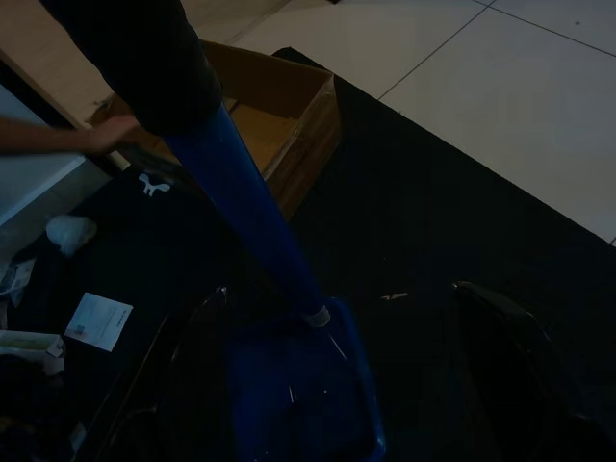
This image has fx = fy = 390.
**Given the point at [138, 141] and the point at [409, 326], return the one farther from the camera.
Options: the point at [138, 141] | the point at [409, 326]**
the point at [138, 141]

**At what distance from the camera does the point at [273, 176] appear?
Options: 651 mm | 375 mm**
651 mm

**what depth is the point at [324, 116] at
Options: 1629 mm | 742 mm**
742 mm

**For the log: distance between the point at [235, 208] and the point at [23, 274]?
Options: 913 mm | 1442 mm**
913 mm

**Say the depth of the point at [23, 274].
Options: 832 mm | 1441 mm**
832 mm

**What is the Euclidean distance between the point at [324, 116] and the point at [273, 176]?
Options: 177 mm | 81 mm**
177 mm

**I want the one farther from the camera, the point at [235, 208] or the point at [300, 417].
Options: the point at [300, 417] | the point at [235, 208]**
the point at [300, 417]

